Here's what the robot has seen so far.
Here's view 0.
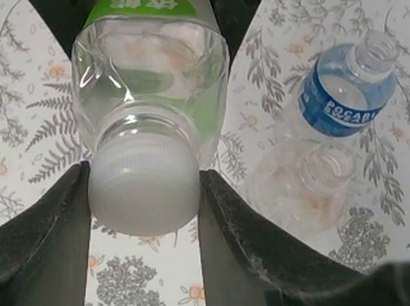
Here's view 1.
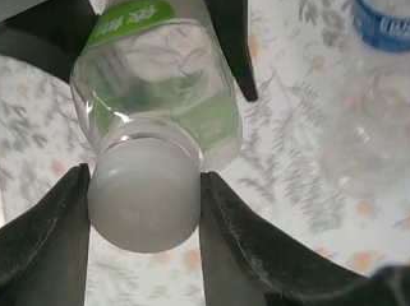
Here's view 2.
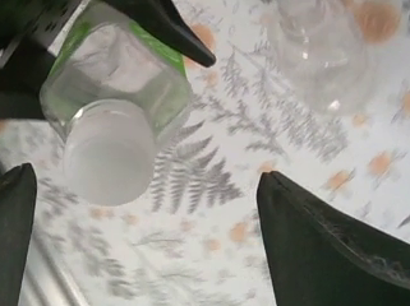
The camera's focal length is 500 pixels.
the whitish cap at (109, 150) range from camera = 16.9 cm
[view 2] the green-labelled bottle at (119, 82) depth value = 20.4 cm
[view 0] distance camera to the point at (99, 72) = 16.4 cm
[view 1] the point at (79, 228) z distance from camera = 11.9 cm
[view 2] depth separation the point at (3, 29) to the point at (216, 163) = 26.6 cm
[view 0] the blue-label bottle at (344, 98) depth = 37.8 cm
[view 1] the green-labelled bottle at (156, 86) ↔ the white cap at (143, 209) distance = 4.7 cm
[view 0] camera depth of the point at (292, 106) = 45.9 cm
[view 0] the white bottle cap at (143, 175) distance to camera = 13.5 cm
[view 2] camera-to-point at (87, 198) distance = 17.4 cm
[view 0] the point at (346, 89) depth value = 37.6 cm
